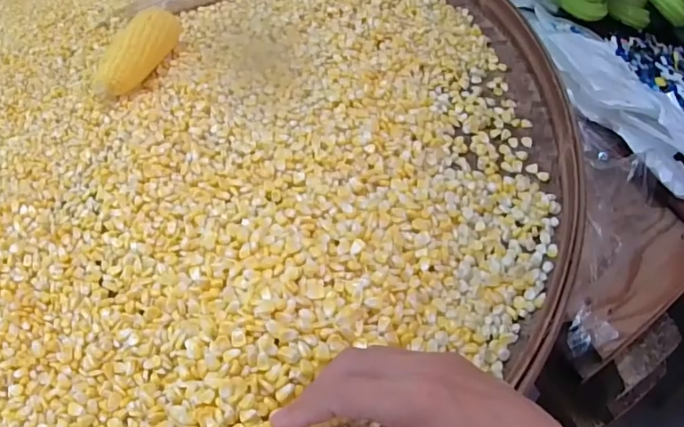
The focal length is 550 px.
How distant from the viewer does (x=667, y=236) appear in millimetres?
519

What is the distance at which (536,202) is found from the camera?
1.576 feet

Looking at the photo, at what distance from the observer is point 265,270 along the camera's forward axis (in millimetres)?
436

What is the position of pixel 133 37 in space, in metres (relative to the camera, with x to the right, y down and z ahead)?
(-0.233, -0.221, 0.604)

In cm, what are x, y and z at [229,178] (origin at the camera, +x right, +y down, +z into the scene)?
(-10.9, -3.5, 53.2)

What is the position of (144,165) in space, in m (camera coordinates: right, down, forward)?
(-0.198, -0.053, 0.533)

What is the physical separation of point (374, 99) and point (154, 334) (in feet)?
1.089

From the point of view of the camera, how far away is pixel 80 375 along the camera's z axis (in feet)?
1.299

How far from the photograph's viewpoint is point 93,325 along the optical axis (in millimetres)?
426

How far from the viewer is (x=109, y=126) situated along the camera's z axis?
58.0 cm

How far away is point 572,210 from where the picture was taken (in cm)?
42.0

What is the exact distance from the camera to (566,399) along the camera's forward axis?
1.815 feet

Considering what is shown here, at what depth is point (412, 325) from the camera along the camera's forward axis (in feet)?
1.356
